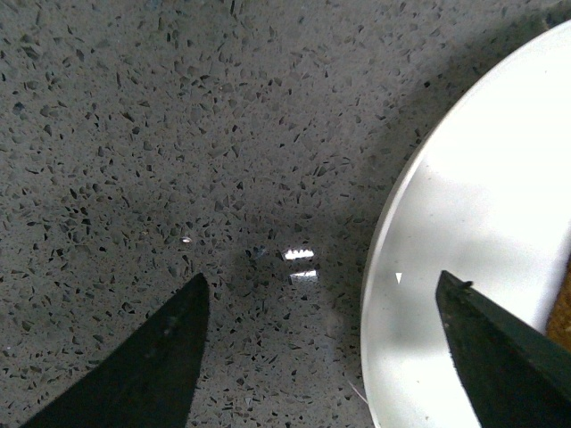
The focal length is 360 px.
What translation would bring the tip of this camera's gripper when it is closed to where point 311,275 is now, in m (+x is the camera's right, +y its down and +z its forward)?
(-0.002, 0.000, 0.013)

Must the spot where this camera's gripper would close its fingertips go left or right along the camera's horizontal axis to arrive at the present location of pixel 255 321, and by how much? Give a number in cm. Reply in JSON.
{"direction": "left", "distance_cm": 2.0}

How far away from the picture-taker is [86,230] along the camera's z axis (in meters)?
0.101

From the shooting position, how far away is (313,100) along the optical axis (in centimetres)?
10.8

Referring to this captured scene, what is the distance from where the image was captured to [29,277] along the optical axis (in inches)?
3.95

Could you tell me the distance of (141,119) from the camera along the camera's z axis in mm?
100

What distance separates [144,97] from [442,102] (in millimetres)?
92

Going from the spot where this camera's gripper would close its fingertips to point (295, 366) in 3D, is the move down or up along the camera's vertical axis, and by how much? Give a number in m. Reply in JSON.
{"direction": "down", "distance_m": 0.030}

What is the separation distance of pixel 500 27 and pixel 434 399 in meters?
0.129

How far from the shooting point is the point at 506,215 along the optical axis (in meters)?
0.123

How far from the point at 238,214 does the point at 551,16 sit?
4.87 inches

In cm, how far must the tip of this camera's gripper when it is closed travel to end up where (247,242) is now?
2.6

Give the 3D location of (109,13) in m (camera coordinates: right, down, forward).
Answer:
(-0.048, -0.056, 0.096)

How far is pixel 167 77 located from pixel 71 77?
0.082ft

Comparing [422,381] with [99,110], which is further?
[422,381]

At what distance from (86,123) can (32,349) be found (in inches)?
2.65

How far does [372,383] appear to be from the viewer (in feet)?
0.358

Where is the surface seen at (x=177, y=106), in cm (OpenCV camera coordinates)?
(-3.1, -3.2, 10.2)

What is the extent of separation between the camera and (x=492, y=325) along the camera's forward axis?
0.077m

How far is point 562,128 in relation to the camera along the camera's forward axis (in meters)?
0.122

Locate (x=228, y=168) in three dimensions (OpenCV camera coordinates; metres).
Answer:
(-0.017, -0.015, 0.106)

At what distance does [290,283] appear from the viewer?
0.114 m

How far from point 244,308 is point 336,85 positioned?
0.247 feet
